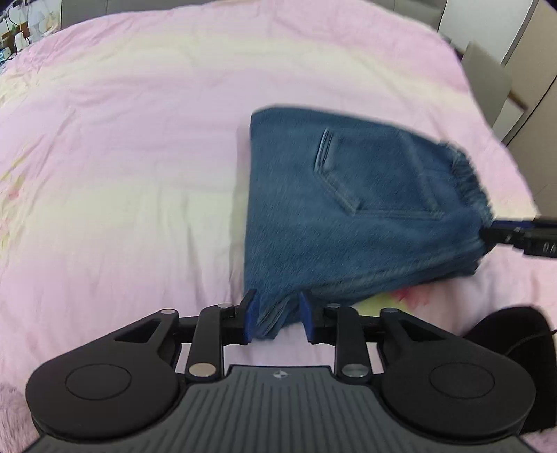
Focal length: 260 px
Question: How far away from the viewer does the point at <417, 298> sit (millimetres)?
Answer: About 251 mm.

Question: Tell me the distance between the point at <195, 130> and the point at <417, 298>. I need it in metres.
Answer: About 0.341 m.

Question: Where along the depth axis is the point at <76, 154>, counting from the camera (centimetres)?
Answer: About 26.2 cm.

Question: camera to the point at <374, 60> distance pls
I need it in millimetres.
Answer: About 539 mm.

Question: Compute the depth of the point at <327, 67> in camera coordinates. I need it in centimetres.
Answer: About 46.7 cm.

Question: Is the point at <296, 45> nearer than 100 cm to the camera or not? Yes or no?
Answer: Yes.

